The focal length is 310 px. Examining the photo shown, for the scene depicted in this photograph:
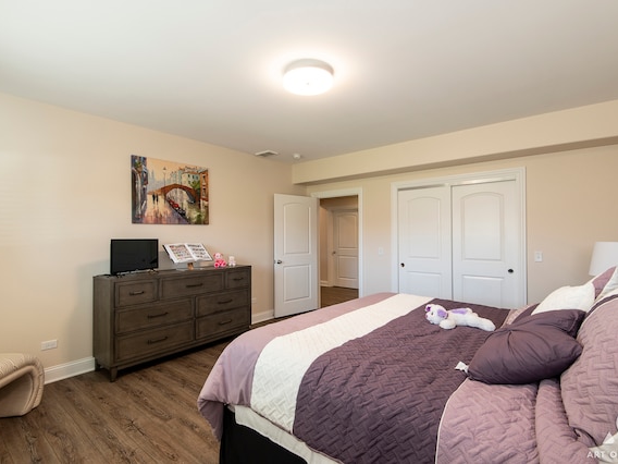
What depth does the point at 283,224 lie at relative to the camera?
192 inches

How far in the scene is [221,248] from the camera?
4.24 metres

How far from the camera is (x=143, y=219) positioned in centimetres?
348

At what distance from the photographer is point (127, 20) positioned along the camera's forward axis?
176cm

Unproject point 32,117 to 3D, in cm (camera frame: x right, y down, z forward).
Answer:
(-242, -100, 281)

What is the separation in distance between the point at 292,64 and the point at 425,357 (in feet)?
6.56

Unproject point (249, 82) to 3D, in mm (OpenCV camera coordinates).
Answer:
(-453, -1148, 2424)

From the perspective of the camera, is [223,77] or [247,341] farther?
[223,77]

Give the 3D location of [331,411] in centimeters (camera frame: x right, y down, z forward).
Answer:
(9, 74, 129)

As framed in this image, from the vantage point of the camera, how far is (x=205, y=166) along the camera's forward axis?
13.3 ft

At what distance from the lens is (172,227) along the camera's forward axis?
3735mm

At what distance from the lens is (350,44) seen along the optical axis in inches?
76.5

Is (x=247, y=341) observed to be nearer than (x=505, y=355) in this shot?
No

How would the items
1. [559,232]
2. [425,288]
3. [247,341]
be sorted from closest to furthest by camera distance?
1. [247,341]
2. [559,232]
3. [425,288]

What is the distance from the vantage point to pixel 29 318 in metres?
2.81

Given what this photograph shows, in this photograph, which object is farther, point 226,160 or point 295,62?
point 226,160

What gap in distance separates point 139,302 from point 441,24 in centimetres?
324

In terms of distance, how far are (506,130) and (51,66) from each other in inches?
155

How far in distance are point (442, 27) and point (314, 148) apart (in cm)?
256

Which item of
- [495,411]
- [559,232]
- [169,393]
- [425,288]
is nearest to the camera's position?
[495,411]

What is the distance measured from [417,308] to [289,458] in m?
1.44

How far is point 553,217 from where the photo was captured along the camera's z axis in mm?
3238

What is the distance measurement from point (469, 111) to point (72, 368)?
445 centimetres
